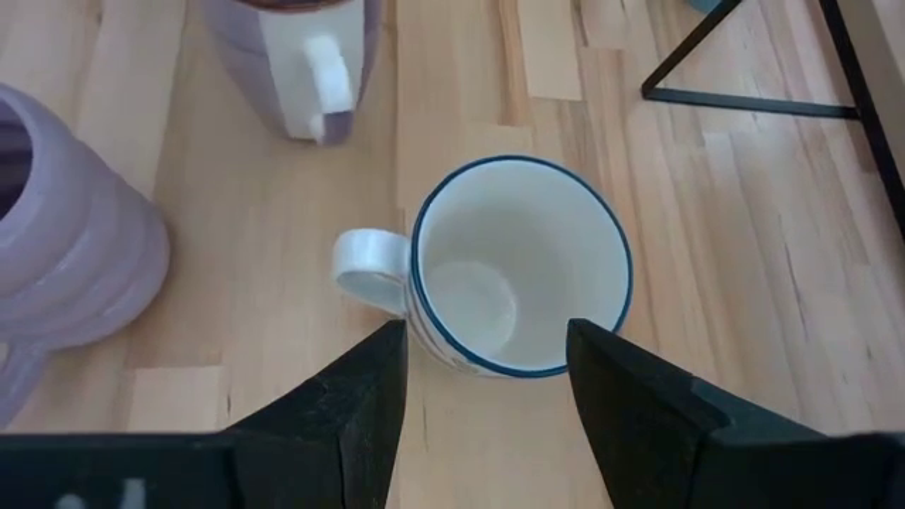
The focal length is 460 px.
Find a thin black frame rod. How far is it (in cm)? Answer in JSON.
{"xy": [689, 98], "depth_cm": 35.3}
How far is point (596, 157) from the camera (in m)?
0.321
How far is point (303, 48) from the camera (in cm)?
20.3
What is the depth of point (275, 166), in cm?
27.6
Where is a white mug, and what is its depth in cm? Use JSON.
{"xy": [444, 280], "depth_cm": 27.3}
